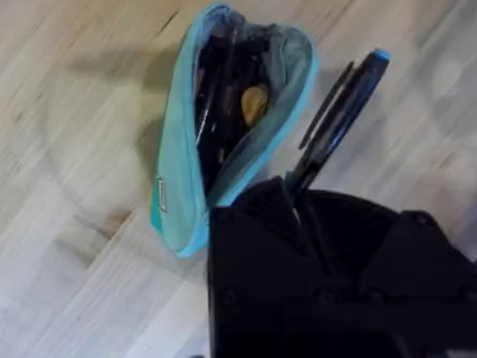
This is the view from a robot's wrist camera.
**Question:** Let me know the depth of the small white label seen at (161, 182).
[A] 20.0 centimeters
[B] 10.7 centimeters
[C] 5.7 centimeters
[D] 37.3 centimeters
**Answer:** D

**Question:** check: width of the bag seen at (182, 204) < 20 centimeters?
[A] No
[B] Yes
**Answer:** B

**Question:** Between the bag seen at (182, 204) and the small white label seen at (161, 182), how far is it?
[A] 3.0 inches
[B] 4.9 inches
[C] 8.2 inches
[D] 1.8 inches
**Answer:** D

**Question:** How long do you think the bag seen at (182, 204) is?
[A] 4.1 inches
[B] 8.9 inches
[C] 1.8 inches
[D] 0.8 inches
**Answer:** B

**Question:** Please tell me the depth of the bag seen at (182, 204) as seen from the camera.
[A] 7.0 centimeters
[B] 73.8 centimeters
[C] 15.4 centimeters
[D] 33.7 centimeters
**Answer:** D

